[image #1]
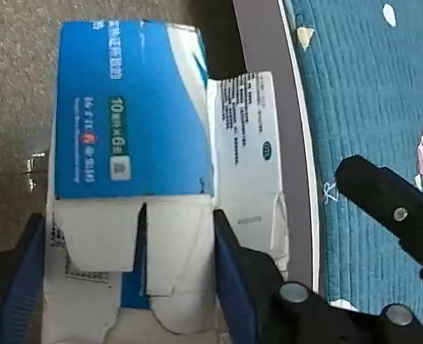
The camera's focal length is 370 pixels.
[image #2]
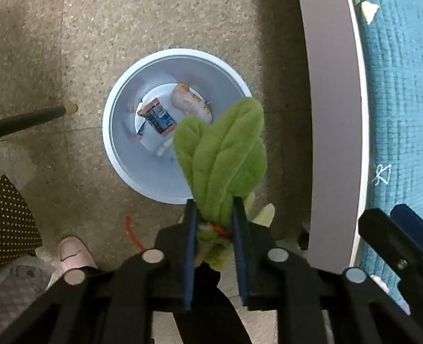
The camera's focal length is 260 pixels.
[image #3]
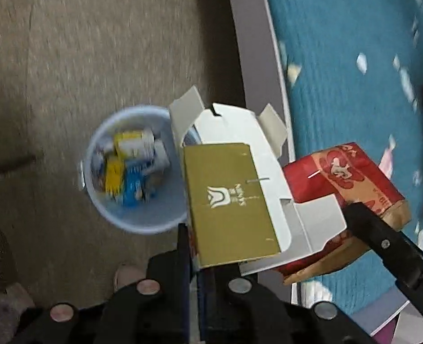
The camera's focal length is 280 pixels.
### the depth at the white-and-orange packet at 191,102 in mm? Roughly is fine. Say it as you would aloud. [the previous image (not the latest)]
Five hundred ninety-eight millimetres.

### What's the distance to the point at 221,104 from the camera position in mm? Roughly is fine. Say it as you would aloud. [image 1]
One hundred twenty-seven millimetres.

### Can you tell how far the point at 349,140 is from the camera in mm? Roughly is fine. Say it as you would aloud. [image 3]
Five hundred thirteen millimetres.

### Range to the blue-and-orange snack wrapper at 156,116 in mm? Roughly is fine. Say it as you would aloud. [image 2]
Six hundred nine millimetres.

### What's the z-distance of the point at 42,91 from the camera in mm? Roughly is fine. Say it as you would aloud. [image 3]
Six hundred forty-four millimetres.

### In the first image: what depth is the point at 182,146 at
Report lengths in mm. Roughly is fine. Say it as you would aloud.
One hundred seven millimetres.

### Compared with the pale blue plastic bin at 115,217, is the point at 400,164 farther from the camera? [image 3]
Yes.

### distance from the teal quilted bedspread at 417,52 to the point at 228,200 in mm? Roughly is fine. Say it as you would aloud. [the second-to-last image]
Three hundred eighty-six millimetres.

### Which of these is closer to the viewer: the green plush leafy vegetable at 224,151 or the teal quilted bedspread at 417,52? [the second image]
The green plush leafy vegetable.

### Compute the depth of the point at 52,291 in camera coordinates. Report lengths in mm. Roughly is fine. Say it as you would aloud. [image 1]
Ninety-seven millimetres.

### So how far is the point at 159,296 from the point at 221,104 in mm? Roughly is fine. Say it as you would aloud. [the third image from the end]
Sixty-six millimetres.

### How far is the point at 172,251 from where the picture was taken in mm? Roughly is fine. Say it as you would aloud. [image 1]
One hundred three millimetres.

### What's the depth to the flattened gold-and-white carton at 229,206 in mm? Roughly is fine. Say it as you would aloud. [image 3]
One hundred three millimetres.

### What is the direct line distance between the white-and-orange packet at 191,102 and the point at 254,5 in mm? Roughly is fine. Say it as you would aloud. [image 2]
Three hundred forty-five millimetres.

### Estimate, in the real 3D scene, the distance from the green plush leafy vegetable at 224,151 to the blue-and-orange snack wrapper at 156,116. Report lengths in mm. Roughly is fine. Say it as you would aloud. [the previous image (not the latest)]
Five hundred seventeen millimetres.

